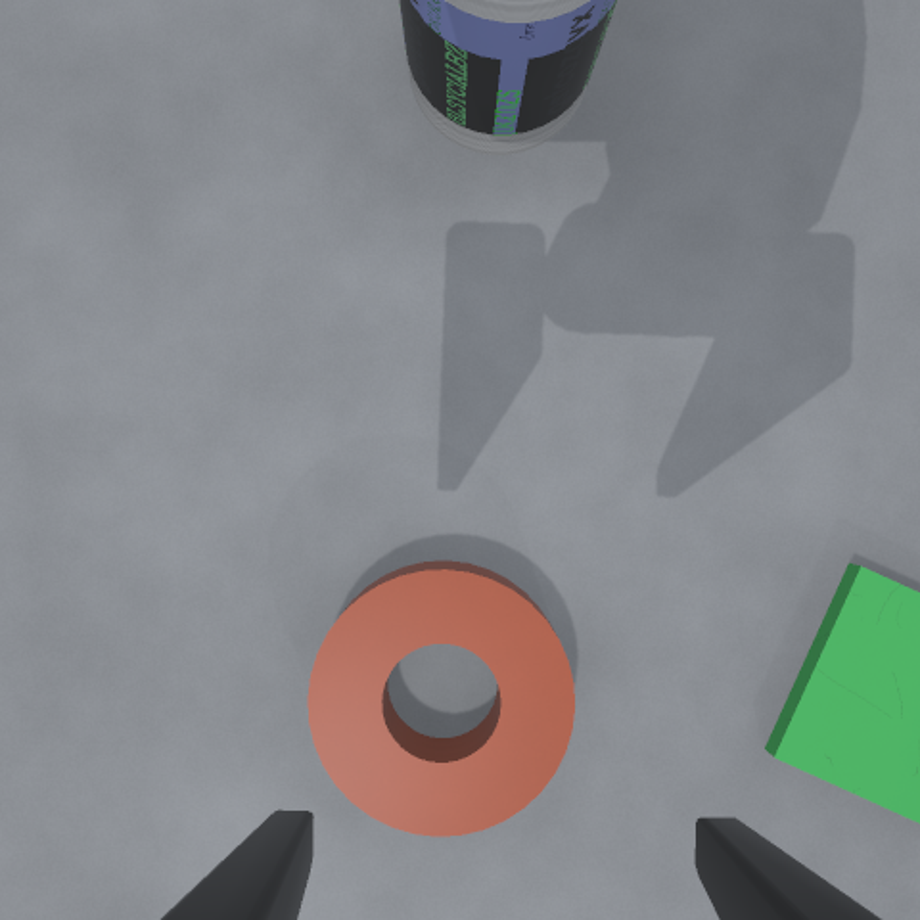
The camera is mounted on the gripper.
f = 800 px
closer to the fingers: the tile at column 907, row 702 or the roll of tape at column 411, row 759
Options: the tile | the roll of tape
the roll of tape
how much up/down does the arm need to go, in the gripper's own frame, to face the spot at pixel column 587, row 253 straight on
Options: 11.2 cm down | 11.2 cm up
11.2 cm up
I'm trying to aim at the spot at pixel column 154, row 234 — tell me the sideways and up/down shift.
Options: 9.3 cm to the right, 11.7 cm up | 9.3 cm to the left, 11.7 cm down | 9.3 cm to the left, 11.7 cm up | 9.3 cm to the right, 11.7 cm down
9.3 cm to the left, 11.7 cm up
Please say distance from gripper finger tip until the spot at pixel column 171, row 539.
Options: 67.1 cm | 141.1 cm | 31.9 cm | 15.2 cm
15.2 cm
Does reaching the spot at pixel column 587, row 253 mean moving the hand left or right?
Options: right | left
right
